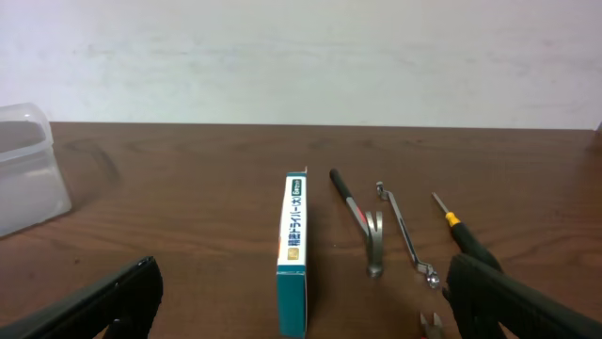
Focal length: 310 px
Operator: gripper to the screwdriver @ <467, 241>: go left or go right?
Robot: right
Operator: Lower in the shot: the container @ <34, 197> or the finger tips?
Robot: The finger tips.
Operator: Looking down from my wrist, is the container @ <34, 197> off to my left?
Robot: Yes.
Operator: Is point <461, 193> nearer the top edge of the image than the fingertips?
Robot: Yes.
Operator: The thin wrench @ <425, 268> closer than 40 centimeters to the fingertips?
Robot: Yes.
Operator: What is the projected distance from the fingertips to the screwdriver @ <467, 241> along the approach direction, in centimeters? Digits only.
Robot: 18.8
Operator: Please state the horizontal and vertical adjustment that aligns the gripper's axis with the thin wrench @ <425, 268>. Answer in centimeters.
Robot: 12.6 right, then 14.6 down
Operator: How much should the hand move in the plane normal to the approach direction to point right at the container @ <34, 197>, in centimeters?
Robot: 30.2 left, then 10.2 down
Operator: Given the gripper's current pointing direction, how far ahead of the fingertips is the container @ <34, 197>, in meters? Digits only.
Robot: 0.225
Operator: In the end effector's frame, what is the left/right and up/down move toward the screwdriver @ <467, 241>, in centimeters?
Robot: 17.6 right, then 13.1 down
